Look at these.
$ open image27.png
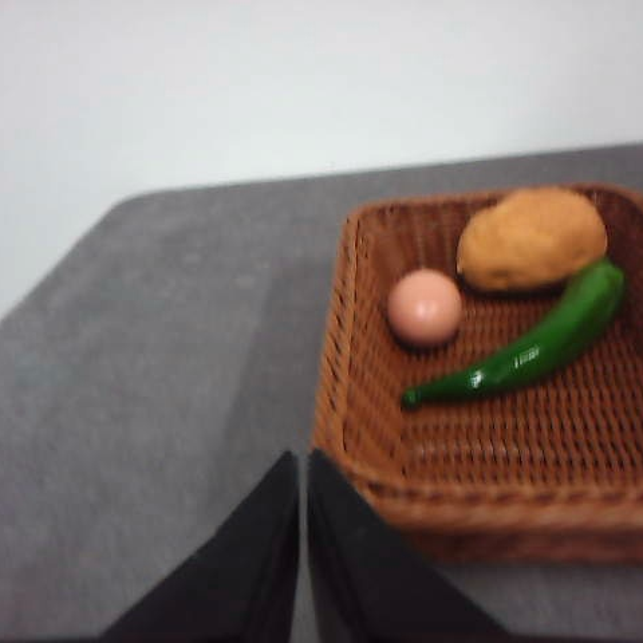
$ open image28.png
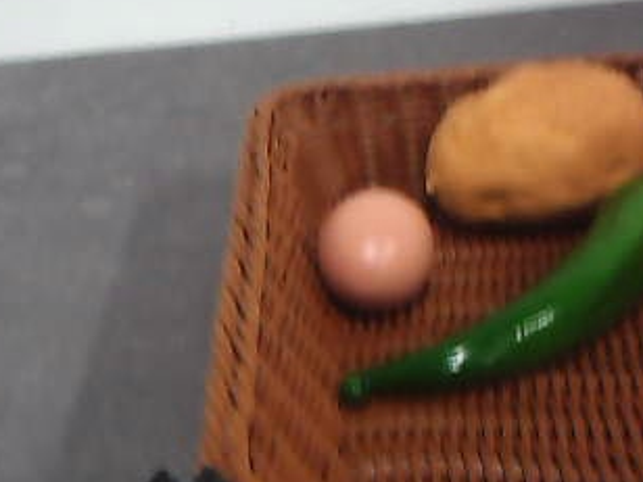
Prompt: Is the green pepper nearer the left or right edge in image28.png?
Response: Right

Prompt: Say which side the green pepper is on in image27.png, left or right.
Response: Right

